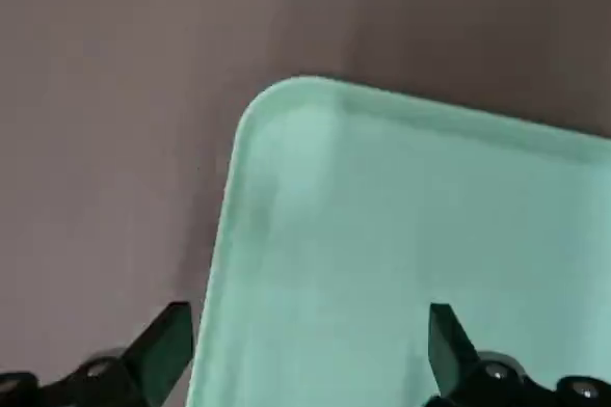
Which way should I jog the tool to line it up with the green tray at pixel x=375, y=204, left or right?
right

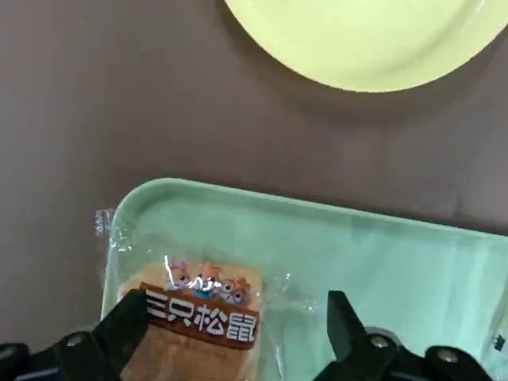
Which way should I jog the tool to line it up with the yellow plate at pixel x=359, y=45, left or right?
right

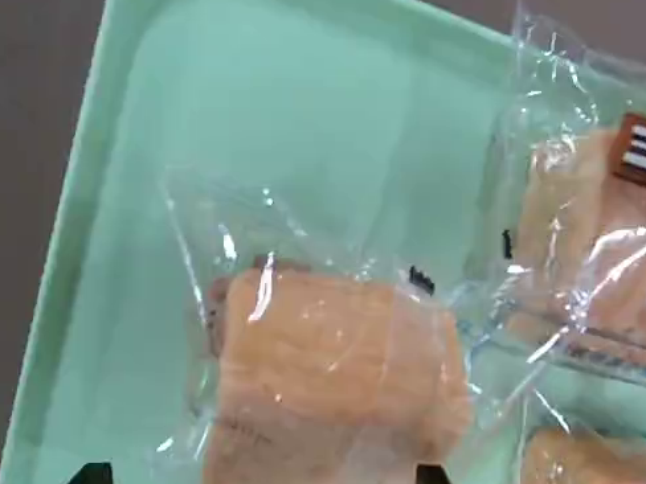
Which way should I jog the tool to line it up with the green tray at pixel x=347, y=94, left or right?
right

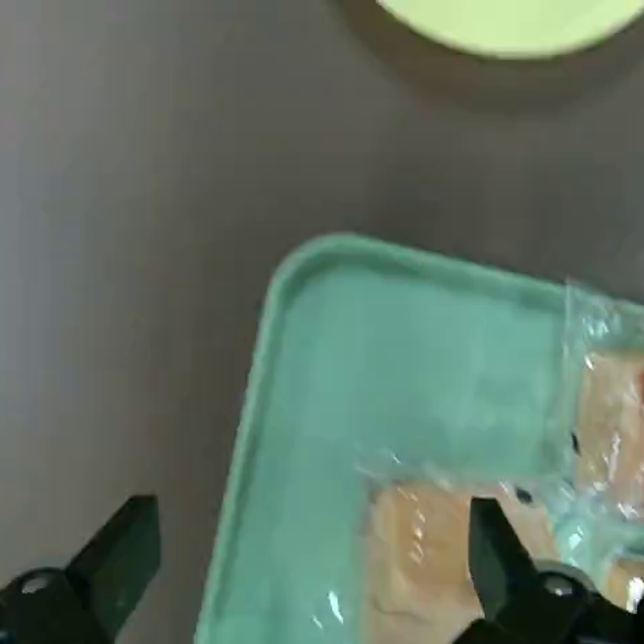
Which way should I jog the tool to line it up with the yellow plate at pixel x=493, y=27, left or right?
right

